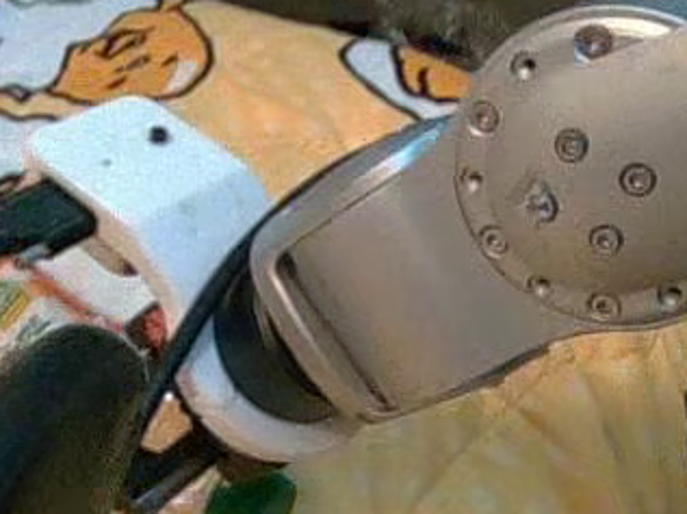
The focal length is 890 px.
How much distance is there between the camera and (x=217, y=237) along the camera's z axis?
221 millimetres

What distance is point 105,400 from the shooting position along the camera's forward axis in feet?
0.297

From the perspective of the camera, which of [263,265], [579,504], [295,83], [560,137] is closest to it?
[560,137]

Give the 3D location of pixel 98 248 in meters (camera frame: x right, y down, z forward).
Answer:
(-0.063, -0.002, 0.226)

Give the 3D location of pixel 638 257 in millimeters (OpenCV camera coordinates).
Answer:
(50, 0, 149)

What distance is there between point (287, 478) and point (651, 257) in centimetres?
18.7

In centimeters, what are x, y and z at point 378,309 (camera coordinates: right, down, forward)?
(0.7, 1.1, 18.2)

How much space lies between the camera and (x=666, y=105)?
13.7cm

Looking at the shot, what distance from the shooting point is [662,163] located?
14.0 centimetres

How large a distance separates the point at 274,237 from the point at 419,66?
1.215 feet

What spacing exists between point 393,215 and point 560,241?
34 millimetres

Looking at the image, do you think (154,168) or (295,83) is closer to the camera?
(154,168)

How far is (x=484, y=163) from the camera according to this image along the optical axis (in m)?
0.156

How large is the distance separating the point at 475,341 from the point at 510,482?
0.165 metres

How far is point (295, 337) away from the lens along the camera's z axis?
0.192 meters

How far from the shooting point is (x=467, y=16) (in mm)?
1173

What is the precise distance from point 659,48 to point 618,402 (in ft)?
0.804

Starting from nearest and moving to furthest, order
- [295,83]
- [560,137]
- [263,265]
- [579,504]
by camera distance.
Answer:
[560,137], [263,265], [579,504], [295,83]

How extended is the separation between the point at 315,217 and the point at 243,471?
108 mm

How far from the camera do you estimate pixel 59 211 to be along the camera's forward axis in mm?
216

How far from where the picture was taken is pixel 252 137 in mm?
478

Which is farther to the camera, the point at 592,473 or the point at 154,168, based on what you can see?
the point at 592,473

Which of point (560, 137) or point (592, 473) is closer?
point (560, 137)
